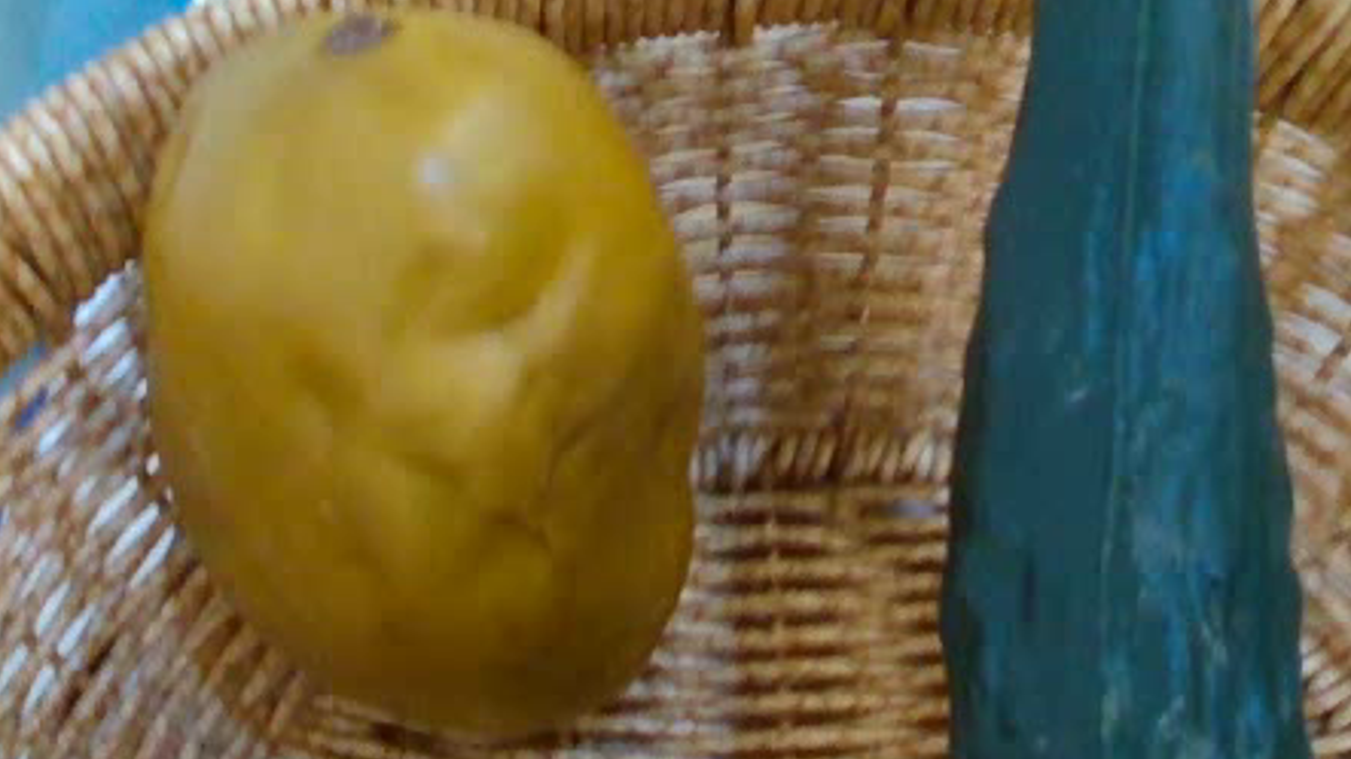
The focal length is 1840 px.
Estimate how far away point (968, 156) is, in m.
0.252
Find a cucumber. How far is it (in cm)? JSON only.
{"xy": [1129, 608], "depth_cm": 14.9}
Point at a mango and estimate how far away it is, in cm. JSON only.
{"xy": [425, 367], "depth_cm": 18.9}
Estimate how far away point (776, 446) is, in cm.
27.0
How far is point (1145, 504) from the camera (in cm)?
14.9
